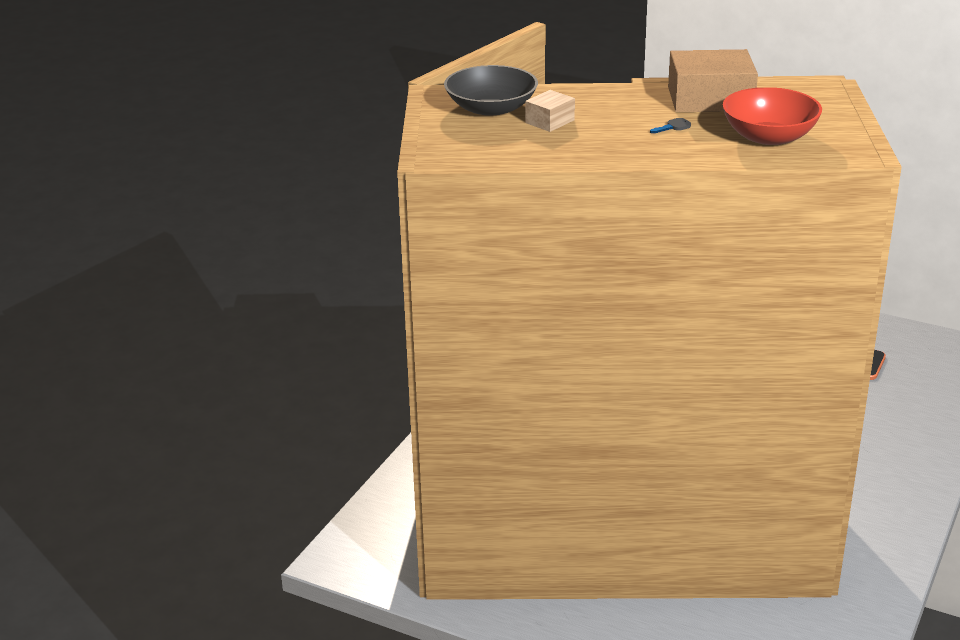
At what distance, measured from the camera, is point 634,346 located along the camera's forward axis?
1.557 metres

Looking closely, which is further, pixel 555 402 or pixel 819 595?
pixel 819 595

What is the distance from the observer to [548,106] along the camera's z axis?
1.525m

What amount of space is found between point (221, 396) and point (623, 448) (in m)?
2.102

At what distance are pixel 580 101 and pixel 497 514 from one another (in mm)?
480

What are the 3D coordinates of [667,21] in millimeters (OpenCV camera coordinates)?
(328, -521, 2547)

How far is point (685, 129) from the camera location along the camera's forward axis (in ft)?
5.023

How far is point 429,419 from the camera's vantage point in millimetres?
1611

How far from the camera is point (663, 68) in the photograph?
102.16 inches

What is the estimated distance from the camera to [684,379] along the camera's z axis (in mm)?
1579

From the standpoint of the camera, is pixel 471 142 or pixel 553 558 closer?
pixel 471 142

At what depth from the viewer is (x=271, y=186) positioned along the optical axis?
4.546 meters

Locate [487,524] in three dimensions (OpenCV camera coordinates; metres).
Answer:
(0.009, 0.237, 1.689)

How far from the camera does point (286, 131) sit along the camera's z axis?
4894mm

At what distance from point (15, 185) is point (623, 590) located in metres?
3.362

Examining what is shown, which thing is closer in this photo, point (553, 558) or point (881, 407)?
point (553, 558)

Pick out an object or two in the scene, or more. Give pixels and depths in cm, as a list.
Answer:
- bowl (491, 88): 161.4 cm

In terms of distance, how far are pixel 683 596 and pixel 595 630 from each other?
121mm
